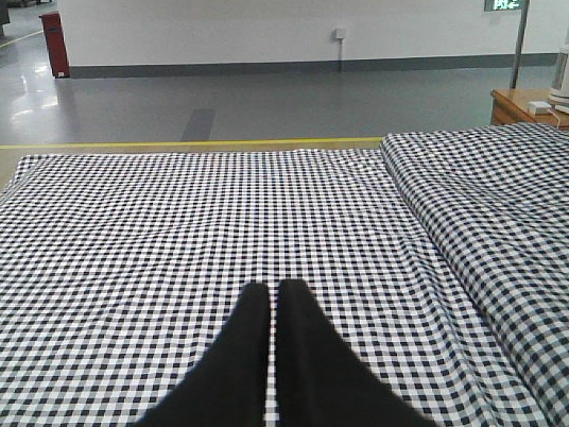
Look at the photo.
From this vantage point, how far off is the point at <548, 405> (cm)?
65.1 cm.
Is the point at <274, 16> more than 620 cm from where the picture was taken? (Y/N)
N.
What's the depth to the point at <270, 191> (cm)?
125.2 cm.
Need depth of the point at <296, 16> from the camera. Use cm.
418.0 cm.
